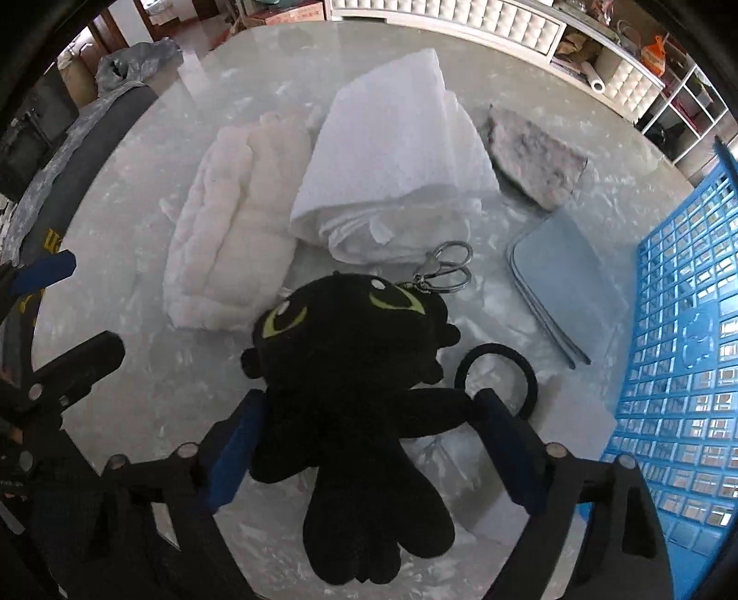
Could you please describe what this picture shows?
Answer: Dark gripper arms with blue tips reach around a black plush toy with yellow-green eyes and a metal clasp, with folded cloths and a blue plastic basket nearby.
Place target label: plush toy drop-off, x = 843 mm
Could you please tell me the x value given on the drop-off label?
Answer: The label gives an x value of 843 mm.
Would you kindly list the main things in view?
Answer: Black plush toy, folded cloths, black ring, blue basket, gripper arms
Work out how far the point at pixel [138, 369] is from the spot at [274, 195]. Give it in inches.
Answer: 2.1 inches
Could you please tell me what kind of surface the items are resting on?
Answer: A pale, marbled tabletop
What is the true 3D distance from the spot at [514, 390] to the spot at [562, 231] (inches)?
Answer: 1.5 inches
